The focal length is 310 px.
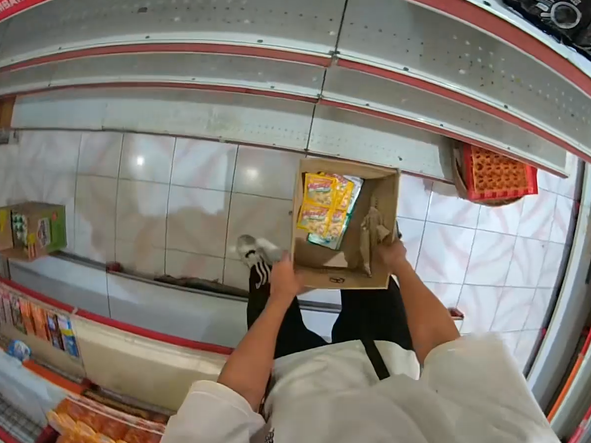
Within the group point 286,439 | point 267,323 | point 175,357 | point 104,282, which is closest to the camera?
point 286,439

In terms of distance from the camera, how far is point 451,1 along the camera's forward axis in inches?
8.26

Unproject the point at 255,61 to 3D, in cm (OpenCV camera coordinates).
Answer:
(-11.0, -39.7, 68.4)

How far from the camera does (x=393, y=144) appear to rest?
110.0cm

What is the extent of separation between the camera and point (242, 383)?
393mm

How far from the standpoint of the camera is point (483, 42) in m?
0.421

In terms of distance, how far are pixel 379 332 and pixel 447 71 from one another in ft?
1.878

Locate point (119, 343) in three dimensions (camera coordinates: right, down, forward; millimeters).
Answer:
(-672, 442, 937)

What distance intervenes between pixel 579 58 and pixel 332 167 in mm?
671

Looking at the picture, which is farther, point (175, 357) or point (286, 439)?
point (175, 357)

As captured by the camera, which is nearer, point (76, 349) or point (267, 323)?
point (267, 323)

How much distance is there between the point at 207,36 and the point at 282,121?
0.665m

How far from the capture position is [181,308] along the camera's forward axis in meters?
1.271

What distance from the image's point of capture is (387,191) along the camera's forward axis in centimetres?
75.3

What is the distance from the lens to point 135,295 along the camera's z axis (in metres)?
1.250

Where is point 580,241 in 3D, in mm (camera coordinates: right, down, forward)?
(1786, 121, 1300)

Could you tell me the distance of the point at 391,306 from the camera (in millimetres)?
758

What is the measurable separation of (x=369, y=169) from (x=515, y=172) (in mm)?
721

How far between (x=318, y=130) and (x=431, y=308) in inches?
32.97

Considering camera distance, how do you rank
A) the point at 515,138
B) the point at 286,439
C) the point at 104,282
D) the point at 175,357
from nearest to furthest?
the point at 286,439, the point at 515,138, the point at 175,357, the point at 104,282

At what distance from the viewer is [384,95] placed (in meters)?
0.696

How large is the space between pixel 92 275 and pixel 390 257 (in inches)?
52.63

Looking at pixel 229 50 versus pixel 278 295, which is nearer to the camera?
pixel 229 50
